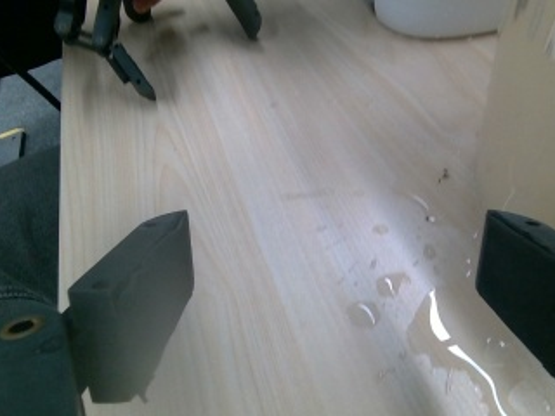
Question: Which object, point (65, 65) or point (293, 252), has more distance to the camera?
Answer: point (65, 65)

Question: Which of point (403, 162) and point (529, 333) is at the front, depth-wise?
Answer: point (529, 333)

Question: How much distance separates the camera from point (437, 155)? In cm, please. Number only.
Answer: 20.3

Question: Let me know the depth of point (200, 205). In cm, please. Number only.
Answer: 21.9

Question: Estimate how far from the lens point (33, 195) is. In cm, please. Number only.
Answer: 34.4

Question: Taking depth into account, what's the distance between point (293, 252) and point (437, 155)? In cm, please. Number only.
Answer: 9.7

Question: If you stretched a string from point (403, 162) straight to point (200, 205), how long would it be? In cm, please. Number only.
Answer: 11.7

